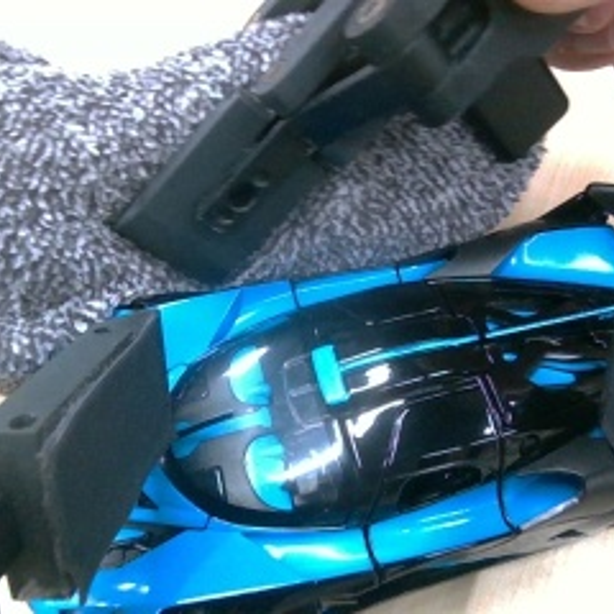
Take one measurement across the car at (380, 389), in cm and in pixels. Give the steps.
Physical span: about 6.3 cm
Edge pixels: (351, 271), (428, 581)
Span in the image = sqrt((428 - 351)^2 + (581 - 271)^2) = 319 px
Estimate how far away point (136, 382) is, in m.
0.08
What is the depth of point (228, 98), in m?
0.10
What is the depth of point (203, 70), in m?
0.10
